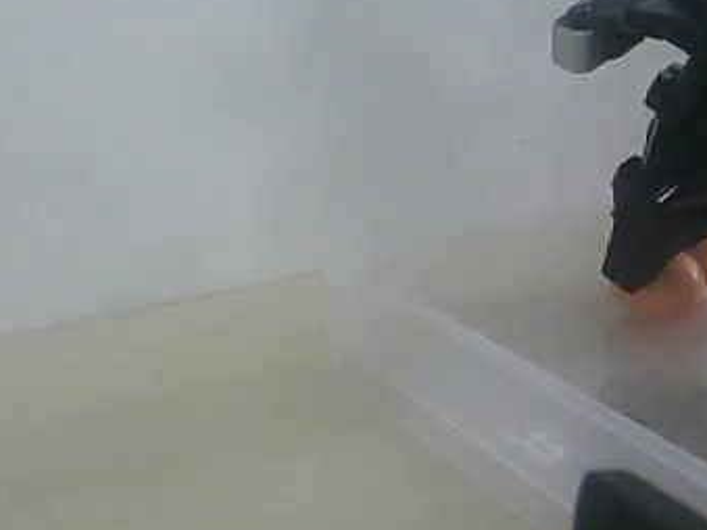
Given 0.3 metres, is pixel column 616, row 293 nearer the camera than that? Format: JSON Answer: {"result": false}
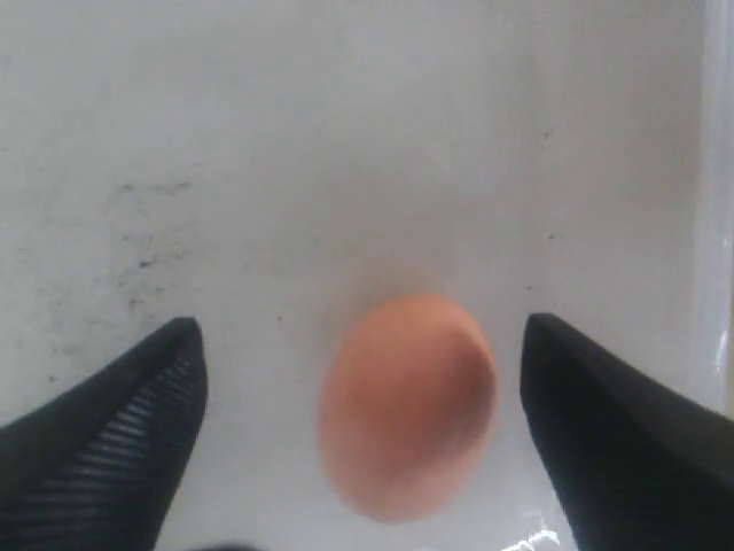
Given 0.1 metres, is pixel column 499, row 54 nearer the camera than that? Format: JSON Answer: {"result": false}
